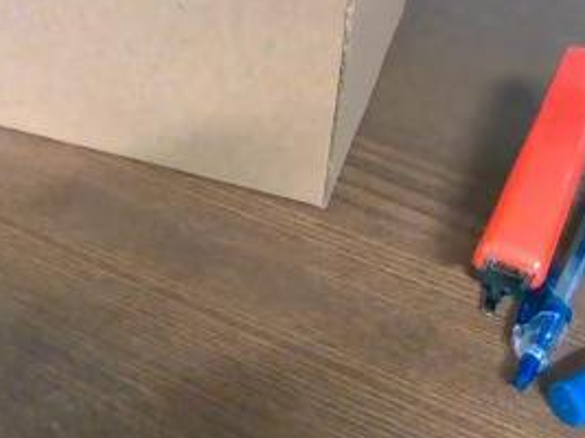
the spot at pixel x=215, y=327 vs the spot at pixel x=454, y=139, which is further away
the spot at pixel x=454, y=139
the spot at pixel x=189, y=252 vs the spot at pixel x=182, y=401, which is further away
the spot at pixel x=189, y=252
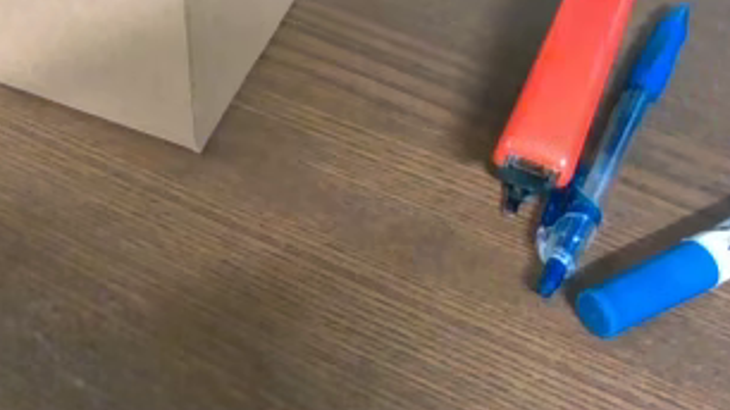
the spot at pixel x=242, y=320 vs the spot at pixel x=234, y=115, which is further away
the spot at pixel x=234, y=115
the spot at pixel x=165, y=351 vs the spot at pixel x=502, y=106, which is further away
the spot at pixel x=502, y=106
